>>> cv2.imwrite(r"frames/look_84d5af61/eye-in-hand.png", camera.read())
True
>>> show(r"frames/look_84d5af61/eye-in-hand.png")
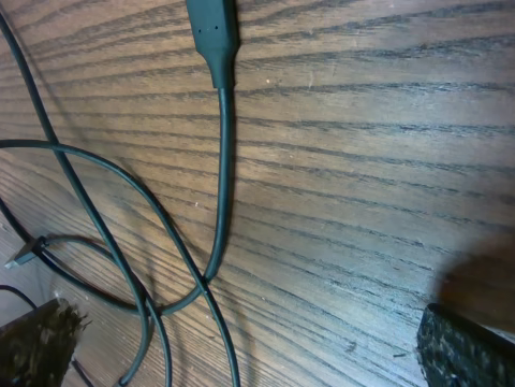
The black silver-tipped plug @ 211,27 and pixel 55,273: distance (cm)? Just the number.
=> 21.8
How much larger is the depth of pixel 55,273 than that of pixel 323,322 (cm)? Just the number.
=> 11.9
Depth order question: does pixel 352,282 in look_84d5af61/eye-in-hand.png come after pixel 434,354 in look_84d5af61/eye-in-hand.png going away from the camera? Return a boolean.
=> True
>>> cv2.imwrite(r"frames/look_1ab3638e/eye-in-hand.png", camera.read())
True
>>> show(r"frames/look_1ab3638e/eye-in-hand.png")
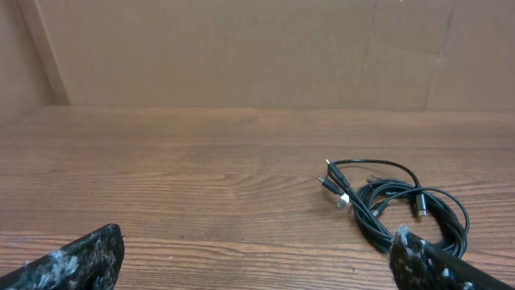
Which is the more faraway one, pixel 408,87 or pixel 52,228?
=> pixel 408,87
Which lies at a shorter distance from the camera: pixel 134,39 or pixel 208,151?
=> pixel 208,151
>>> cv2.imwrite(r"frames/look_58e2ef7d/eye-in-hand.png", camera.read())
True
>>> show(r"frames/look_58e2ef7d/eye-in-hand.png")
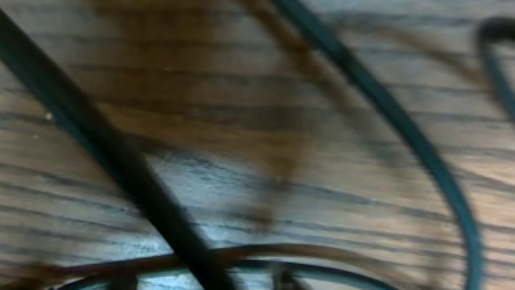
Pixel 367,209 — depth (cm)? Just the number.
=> 11.0
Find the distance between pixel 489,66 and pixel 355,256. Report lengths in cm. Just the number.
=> 5.5
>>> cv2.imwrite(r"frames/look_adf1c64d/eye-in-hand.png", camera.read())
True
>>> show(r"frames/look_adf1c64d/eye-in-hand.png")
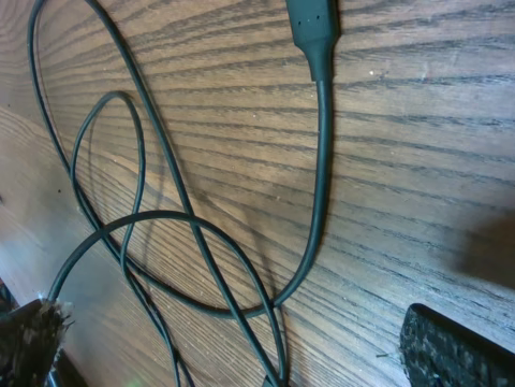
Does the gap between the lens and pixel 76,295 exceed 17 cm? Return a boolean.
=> True
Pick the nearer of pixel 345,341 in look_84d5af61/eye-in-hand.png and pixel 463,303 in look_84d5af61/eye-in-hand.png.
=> pixel 463,303 in look_84d5af61/eye-in-hand.png
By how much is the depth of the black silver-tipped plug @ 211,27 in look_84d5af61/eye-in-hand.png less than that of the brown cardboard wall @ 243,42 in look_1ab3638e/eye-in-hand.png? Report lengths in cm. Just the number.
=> 43.6
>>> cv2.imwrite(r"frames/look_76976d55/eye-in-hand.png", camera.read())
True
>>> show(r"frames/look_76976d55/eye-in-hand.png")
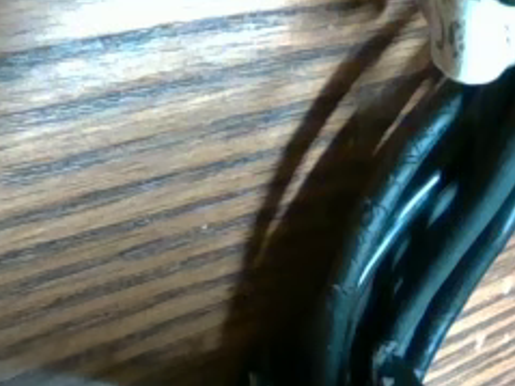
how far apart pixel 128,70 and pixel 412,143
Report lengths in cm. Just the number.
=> 3.4
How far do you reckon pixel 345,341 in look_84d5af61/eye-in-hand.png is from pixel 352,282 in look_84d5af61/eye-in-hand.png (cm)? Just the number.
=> 2.4
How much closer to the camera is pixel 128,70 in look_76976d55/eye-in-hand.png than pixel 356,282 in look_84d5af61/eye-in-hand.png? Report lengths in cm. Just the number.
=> 4.2
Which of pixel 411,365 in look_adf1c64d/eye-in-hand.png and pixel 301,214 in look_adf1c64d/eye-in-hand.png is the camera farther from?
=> pixel 301,214 in look_adf1c64d/eye-in-hand.png
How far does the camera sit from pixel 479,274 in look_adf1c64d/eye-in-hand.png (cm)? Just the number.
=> 10.3
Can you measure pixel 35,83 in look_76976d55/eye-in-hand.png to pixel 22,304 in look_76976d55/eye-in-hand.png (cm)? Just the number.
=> 2.5
